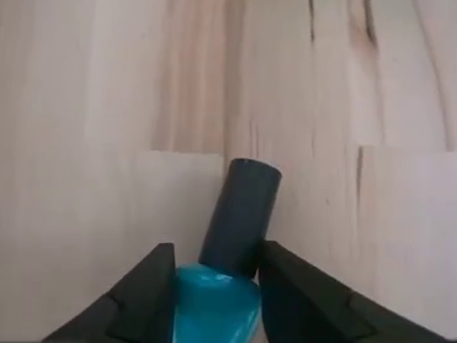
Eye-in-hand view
Query: how far to strafe and how far to raise or lower to aim at the dark cap
Tell me briefly.
Result: The offset is 4 mm to the right and 16 mm up.
Query: how far to strafe and how far to raise or lower to aim at the teal nail polish bottle
Tell me briefly.
Result: The offset is 2 mm to the left and 4 mm down.
